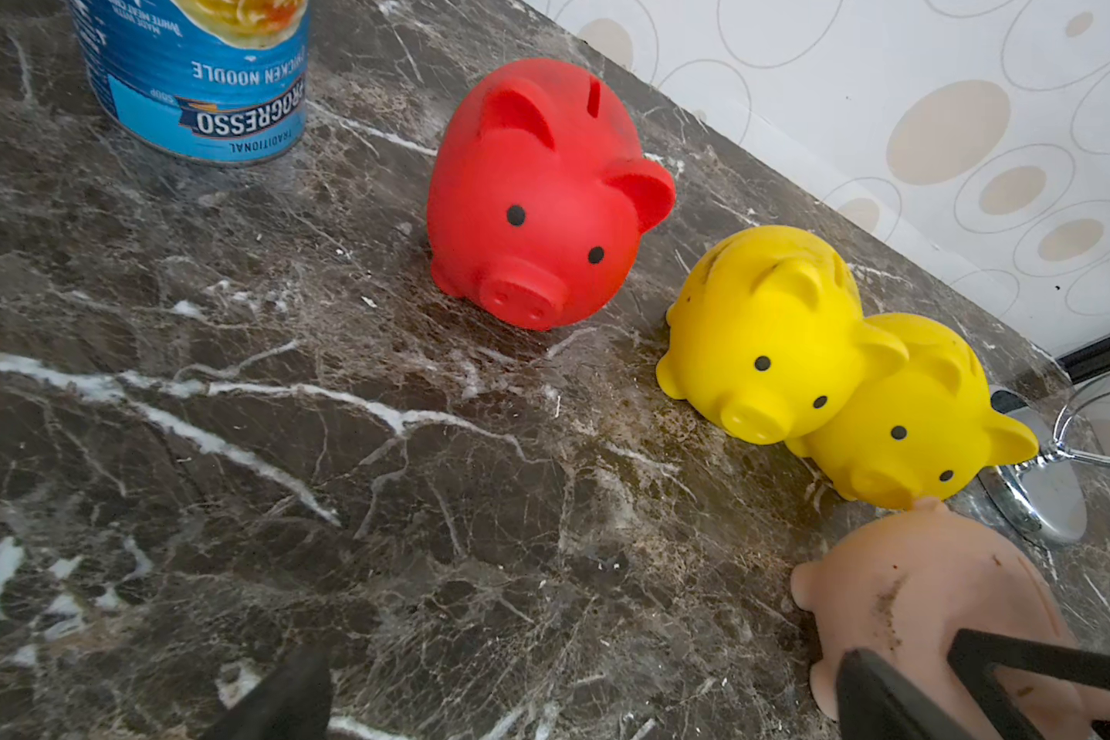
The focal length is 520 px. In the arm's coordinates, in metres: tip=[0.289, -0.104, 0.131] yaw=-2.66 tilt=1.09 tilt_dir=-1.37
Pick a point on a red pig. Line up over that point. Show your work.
Red pig: at (547, 199)
Spot straight below the gripper: (417, 704)
Offset right in the picture ≈ 0.002 m
Offset up in the picture ≈ 0.157 m
Picture right, in the arm's axes = (cos(yaw), sin(yaw)) = (cos(-2.66), sin(-2.66)) = (-0.886, -0.463)
Picture up, in the arm's axes = (-sin(yaw), cos(yaw)) = (0.463, -0.886)
Move = offset right × picture right + offset up × picture up = 0.002 × (-0.886, -0.463) + 0.157 × (0.463, -0.886) = (0.071, -0.140) m
Target = tip + move = (0.289, -0.104) + (0.071, -0.140) = (0.360, -0.244) m
Length of the move = √(0.071² + (-0.140)²) = 0.157 m
Lined up to begin with (within 0.02 m)? 0.157 ≥ 0.02, so no
